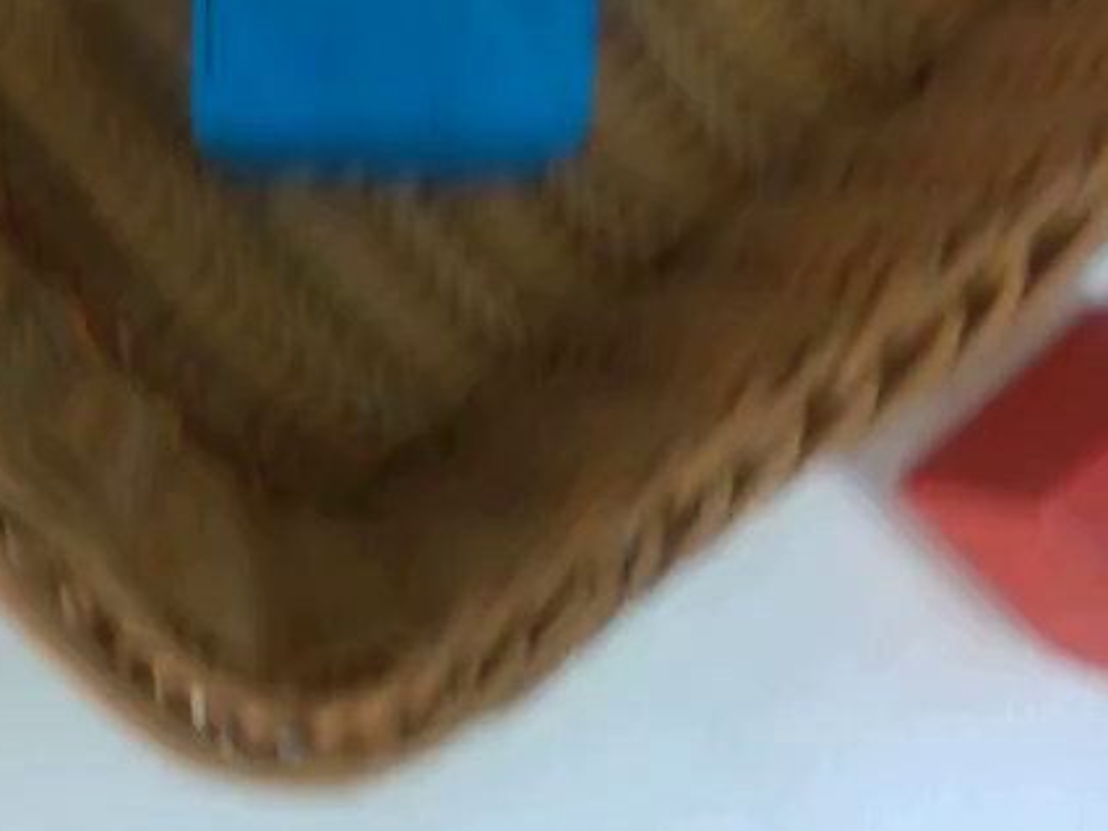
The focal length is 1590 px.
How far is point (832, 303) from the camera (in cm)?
21.2
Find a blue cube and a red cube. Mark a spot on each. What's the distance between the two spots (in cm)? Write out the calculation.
Blue cube: at (394, 58), depth ~ 19.6 cm
Red cube: at (1049, 511), depth ~ 23.0 cm
Offset across the image ~ 10.9 cm
Depth offset = 23.0 - 19.6 = 3.4 cm
Straight-line distance = sqrt(offset across the image**2 + depth offset**2) = sqrt(10.9**2 + 3.4**2) = 11.4 cm
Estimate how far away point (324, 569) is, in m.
0.243
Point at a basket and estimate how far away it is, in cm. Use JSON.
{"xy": [264, 629], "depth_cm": 22.3}
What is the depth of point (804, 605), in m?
0.276
